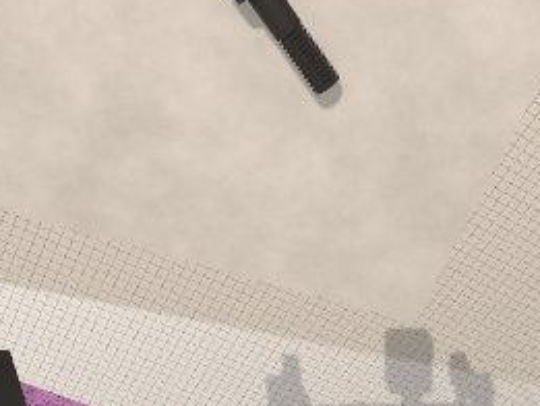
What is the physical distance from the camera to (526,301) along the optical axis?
1.472 feet

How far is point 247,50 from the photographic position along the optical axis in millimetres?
374

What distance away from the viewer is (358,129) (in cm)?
39.2

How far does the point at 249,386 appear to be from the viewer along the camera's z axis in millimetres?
502

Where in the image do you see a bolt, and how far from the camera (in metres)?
(280, 19), 0.339 metres

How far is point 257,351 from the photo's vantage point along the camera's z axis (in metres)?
0.48

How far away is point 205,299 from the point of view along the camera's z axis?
0.46m

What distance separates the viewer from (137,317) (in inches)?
18.70
